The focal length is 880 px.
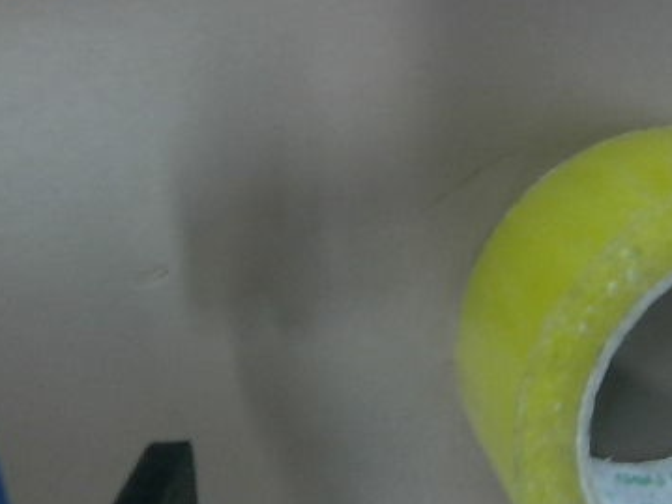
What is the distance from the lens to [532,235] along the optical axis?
0.648 ft

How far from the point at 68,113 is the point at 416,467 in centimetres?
12.3

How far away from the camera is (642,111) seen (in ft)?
0.689

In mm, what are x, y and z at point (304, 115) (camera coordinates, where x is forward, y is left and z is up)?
(201, 7, 31)

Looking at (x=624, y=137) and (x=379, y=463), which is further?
(x=379, y=463)

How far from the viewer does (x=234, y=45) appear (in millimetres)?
195

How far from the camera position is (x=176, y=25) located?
0.193 metres

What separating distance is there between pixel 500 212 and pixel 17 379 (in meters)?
0.122

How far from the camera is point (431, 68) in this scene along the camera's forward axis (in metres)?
0.201

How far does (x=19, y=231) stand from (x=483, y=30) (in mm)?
115

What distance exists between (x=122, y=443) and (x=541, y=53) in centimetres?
13.8

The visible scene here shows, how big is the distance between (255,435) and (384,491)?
0.038m

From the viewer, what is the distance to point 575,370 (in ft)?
0.577

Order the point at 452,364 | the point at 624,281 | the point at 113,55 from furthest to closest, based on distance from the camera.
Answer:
the point at 452,364 > the point at 113,55 > the point at 624,281

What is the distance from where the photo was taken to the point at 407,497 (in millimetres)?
233

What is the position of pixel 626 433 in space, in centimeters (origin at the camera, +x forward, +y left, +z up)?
(23.6, -8.0, -5.0)

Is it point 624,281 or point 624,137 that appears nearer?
point 624,281

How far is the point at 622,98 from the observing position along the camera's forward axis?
20.9cm

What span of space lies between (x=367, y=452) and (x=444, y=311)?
43mm

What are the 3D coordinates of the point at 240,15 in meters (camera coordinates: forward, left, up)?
(0.194, 0.021, 0.052)

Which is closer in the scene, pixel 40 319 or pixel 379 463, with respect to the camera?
pixel 40 319

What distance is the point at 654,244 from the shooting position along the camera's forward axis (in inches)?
6.68

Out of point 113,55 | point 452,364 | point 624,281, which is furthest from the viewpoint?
point 452,364
